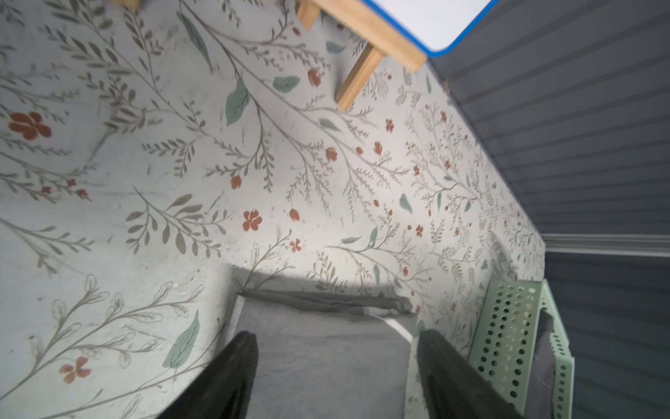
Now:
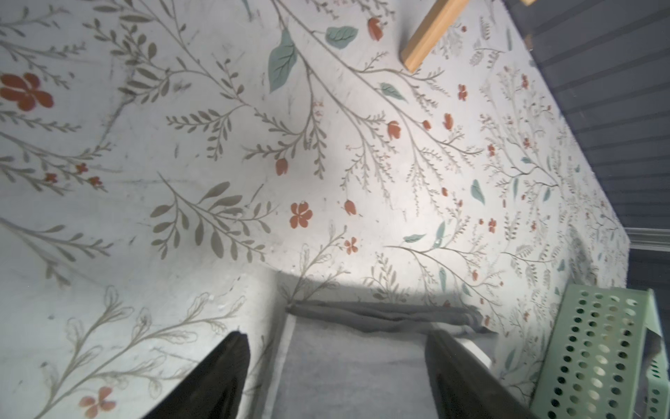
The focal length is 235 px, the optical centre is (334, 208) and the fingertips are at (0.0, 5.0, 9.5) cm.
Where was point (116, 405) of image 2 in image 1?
[91, 372]
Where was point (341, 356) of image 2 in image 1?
[283, 330]
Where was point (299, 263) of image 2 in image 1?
[251, 259]
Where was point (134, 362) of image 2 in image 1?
[108, 337]
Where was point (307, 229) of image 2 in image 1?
[257, 231]
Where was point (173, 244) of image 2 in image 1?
[144, 242]
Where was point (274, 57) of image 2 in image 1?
[231, 99]
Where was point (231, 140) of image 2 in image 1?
[194, 162]
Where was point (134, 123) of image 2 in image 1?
[115, 149]
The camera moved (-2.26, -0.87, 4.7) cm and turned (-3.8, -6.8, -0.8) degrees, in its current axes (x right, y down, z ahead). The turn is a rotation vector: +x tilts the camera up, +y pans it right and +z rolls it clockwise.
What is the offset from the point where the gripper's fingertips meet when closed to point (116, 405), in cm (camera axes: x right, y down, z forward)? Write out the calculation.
Same point in image 1: (91, 372)
Lens distortion: small
With the camera's turn undone = (91, 372) rotated by (3.8, 6.8, 0.8) degrees = (149, 332)
Parallax in y = 332 - 405 = -73 px
Pixels from centre = 332 - 208 = 124 px
Depth = (focal length · move down - pixels from centre · move ahead) / parallax = (235 · (-0.87) - 124 · 4.7) / (-73) = (-204.45 - 582.8) / (-73) = -787.25 / (-73) = 10.8 cm
Right of the camera ≈ -10.1 cm
Down from the camera ≈ 8.5 cm
From the fingertips = (right, down, depth) - fingertips = (-10.1, 8.5, 10.8) - (0.0, 5.0, 9.5) = (-10.1, 3.5, 1.3) cm
Is that point where the fingertips would close? no
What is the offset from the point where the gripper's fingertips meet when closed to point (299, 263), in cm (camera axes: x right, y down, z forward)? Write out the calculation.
Same point in image 1: (251, 259)
Lens distortion: small
With the camera's turn undone = (251, 259) rotated by (3.8, 6.8, 0.8) degrees = (281, 241)
Parallax in y = 241 - 263 = -22 px
Pixels from centre = 241 - 208 = 33 px
Depth = (focal length · move down - pixels from centre · move ahead) / parallax = (235 · (-0.87) - 33 · 4.7) / (-22) = (-204.45 - 155.1) / (-22) = -359.55 / (-22) = 16.3 cm
Right of the camera ≈ -2.4 cm
Down from the camera ≈ 3.6 cm
From the fingertips = (right, down, depth) - fingertips = (-2.4, 3.6, 16.3) - (0.0, 5.0, 9.5) = (-2.4, -1.4, 6.8) cm
Is that point where the fingertips would close? no
